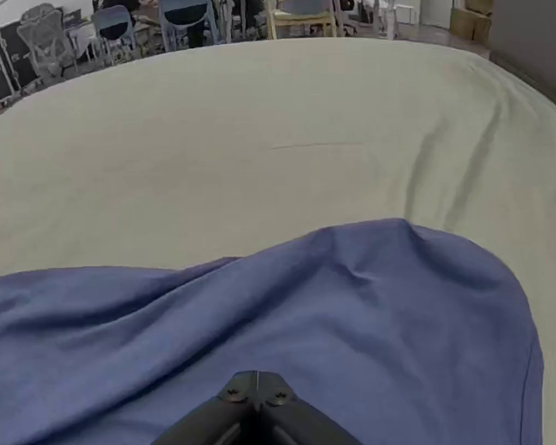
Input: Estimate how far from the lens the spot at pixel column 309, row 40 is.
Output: approx. 974 mm
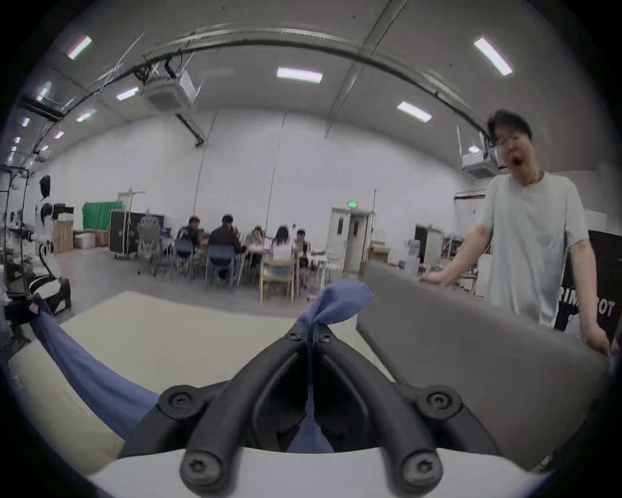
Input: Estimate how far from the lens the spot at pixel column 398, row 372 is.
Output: approx. 719 mm
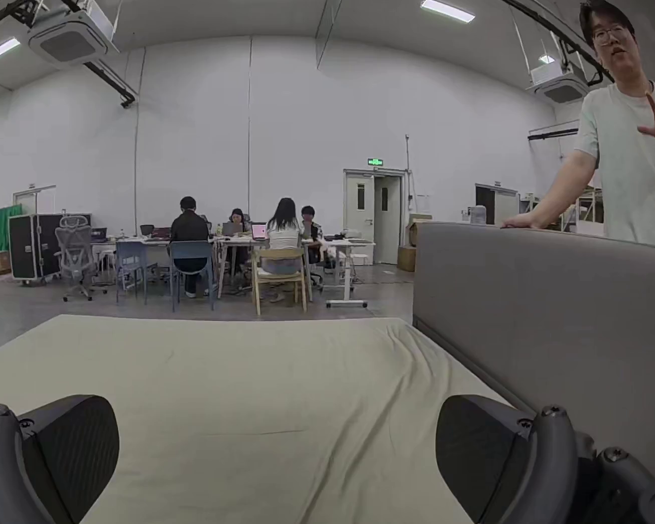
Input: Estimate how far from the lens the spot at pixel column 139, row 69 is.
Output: approx. 4700 mm
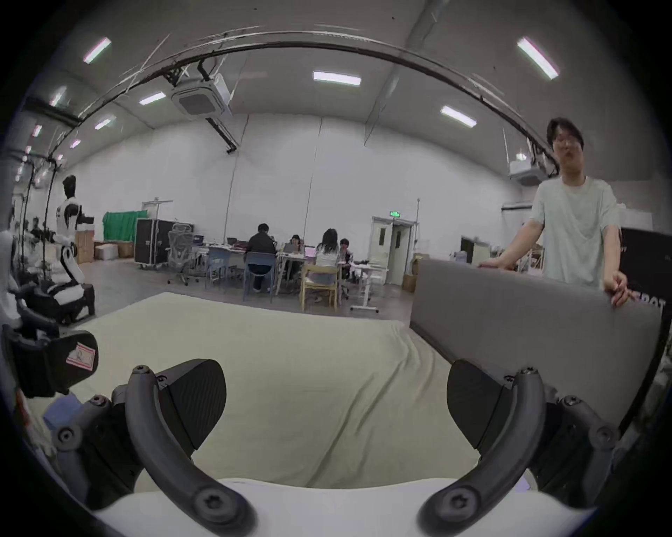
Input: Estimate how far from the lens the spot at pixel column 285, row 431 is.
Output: approx. 416 mm
